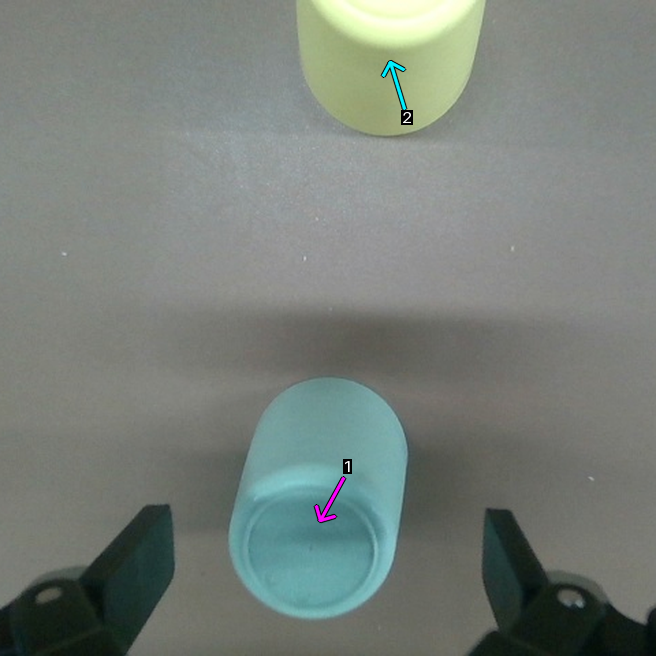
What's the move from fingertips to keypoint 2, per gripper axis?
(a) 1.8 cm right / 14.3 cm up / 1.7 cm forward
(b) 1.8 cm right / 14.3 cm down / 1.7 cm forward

(a)

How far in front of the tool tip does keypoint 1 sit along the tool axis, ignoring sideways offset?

0.9 cm.

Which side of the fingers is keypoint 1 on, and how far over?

0.5 cm left.

